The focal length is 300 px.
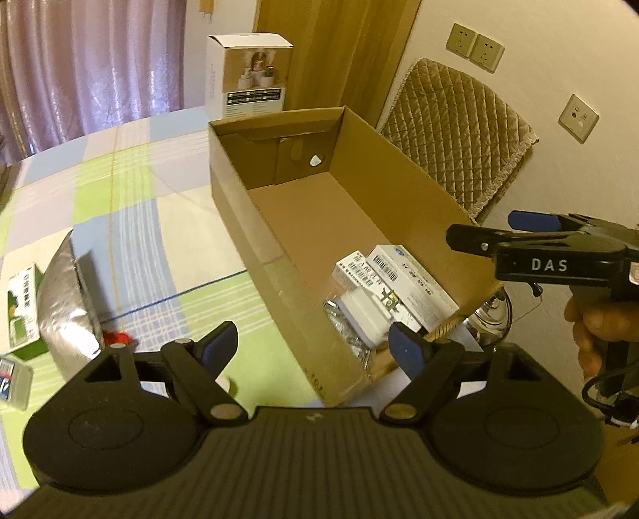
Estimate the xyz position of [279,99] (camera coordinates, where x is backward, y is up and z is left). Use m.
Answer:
(-0.512, 0.300, 0.072)

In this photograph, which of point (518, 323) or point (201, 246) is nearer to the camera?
point (201, 246)

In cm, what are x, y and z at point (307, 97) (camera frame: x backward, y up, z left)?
(-79.4, 46.9, 3.0)

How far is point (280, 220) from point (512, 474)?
1.282 feet

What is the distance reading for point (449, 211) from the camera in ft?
1.016

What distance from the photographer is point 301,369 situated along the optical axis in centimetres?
28.5

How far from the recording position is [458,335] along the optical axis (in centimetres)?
34.1

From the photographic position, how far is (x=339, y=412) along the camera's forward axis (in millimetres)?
60

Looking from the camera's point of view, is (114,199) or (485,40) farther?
(485,40)

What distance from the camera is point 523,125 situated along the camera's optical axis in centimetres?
50.4

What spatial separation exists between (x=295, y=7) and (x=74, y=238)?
62.9 centimetres

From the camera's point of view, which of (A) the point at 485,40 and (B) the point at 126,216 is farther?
(A) the point at 485,40

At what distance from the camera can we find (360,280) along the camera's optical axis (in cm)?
32.1

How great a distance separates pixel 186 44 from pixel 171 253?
113.0 centimetres

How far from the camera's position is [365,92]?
0.817 m

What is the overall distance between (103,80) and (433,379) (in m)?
1.533

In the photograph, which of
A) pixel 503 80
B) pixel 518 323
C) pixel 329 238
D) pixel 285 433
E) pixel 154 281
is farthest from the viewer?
pixel 518 323

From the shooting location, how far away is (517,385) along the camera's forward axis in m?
0.060

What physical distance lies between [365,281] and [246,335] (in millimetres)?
139

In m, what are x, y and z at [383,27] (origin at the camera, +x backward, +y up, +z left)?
(-0.642, 0.643, -0.184)

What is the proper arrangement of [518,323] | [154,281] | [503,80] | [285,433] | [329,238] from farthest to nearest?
1. [518,323]
2. [503,80]
3. [329,238]
4. [154,281]
5. [285,433]

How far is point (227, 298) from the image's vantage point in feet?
1.043

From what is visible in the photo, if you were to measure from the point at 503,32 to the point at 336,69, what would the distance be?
1.533ft
